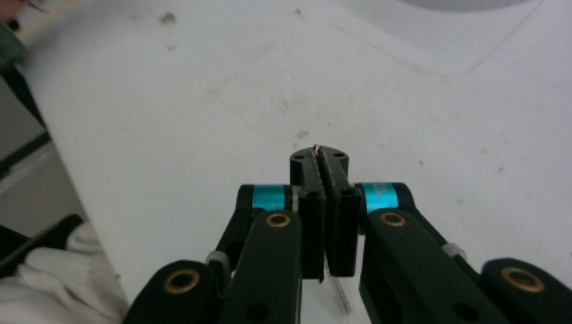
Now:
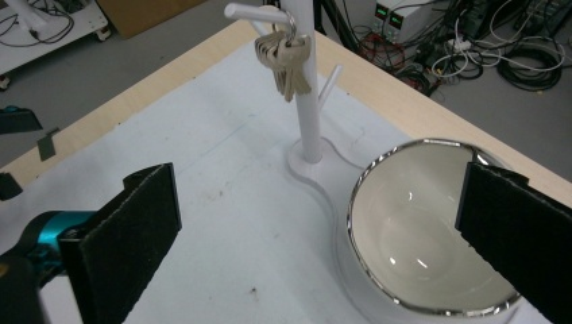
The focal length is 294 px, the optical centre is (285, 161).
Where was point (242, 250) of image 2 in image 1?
out of view
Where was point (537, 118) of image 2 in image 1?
out of view
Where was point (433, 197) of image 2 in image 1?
out of view
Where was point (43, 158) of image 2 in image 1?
out of view
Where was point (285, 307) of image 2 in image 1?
[330, 14]
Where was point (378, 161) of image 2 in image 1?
out of view
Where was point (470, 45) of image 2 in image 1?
out of view
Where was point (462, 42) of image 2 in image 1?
out of view
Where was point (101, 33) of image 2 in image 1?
out of view
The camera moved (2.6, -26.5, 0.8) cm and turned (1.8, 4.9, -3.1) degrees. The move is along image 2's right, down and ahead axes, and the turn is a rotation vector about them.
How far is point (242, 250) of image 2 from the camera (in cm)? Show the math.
In image 1: out of view, so can't triangulate
Estimated depth ~ 30.7 cm
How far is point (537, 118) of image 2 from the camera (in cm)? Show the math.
In image 1: out of view, so can't triangulate
Estimated depth ~ 109.8 cm
